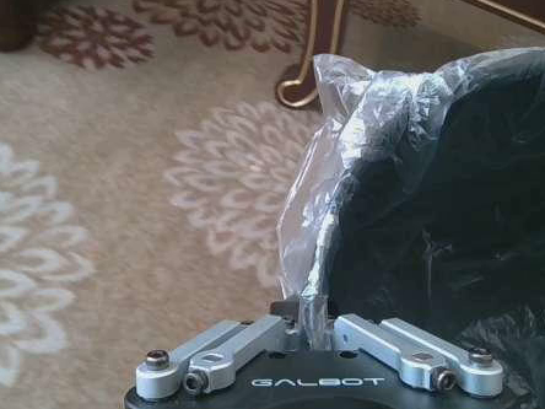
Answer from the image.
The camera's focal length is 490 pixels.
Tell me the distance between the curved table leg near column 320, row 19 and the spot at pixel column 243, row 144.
0.251 m
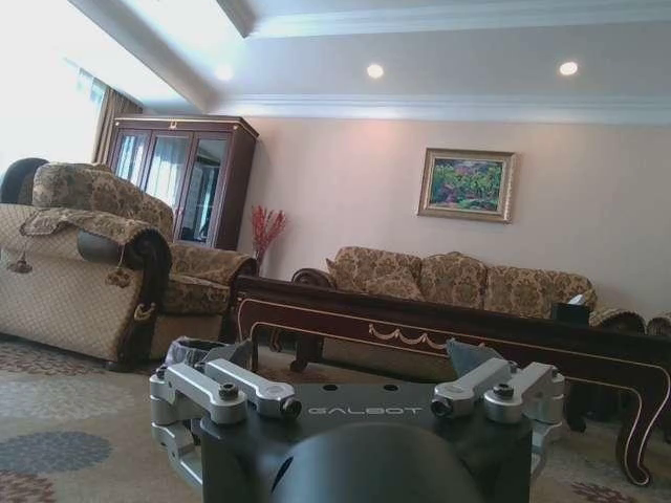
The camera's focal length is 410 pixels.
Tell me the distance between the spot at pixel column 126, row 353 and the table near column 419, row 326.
1.268 m
